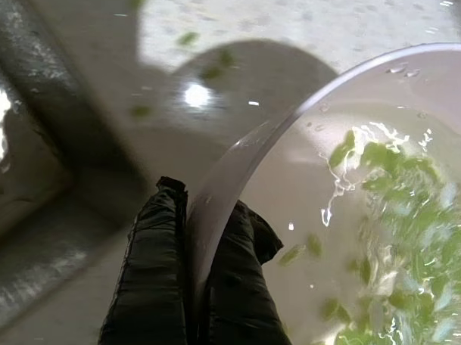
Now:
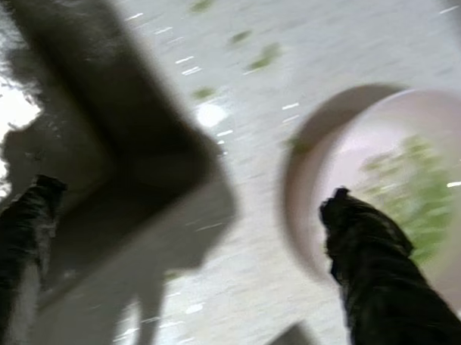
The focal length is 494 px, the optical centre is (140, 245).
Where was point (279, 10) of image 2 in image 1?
[238, 4]
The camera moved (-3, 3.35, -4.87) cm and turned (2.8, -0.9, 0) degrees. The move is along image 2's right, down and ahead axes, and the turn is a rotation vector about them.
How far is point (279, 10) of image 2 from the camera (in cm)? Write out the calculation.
In image 1: (238, 4)
Lens distortion: small
Corrected for the turn = (238, 4) rotated by (-2.8, 0.9, 0) degrees = (244, 33)
Shift in x = 244 - 279 = -35 px
Pixels from centre = 244 - 140 = 104 px
Depth = (focal length * move right - pixels from centre * move ahead) / shift = (494 * (-3) - 104 * (-4.87)) / (-35) = (-1482 - (-506.48)) / (-35) = -975.52 / (-35) = 27.9 cm
